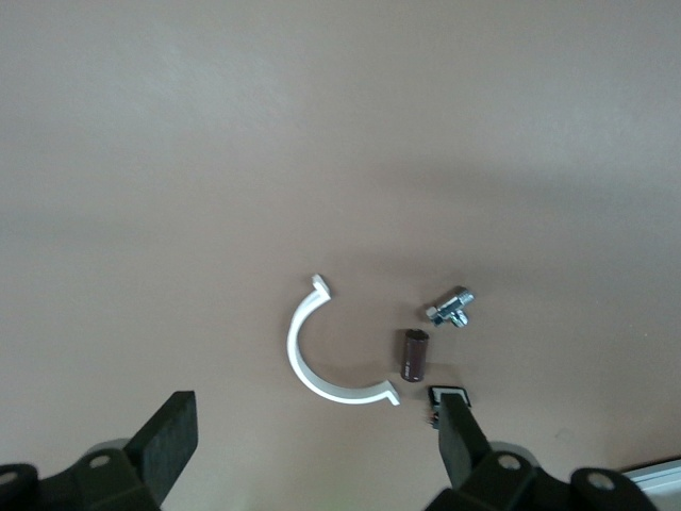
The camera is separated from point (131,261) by 50.0 cm.
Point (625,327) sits 52.9 cm from the camera.
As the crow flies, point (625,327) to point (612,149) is 23.1 cm.
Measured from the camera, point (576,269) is 50.5 cm away.
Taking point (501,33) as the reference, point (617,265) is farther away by 7.8 cm.
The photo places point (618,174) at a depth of 47.0 cm.
